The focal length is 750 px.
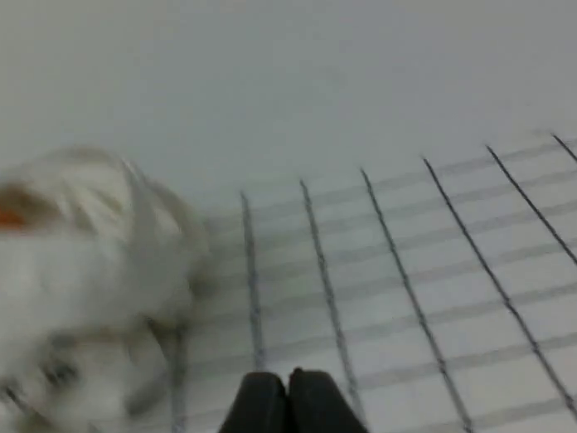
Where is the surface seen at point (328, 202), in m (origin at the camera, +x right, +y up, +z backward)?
(0.029, 0.010, -0.541)

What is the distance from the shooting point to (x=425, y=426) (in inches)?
13.93

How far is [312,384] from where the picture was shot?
0.359ft

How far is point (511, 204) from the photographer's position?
510 millimetres

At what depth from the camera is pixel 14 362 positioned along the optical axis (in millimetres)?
382

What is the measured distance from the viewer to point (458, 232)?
0.490 meters

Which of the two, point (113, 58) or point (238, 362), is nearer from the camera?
point (238, 362)

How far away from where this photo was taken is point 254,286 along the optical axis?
1.531ft

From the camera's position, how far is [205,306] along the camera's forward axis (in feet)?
1.498

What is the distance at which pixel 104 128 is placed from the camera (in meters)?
0.595

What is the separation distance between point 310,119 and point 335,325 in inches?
8.81

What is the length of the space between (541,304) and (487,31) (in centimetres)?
24.2

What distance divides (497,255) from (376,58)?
194 mm

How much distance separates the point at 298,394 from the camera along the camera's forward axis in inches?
4.10

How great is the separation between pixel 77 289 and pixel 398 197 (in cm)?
24.9

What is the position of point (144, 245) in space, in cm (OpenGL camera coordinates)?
(-7.8, -1.6, -40.6)

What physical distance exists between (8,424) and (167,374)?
8.5 centimetres

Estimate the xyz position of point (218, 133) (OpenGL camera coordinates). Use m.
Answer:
(-0.056, 0.067, -0.603)

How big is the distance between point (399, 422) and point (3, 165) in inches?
15.84

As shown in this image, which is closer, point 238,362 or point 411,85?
point 238,362
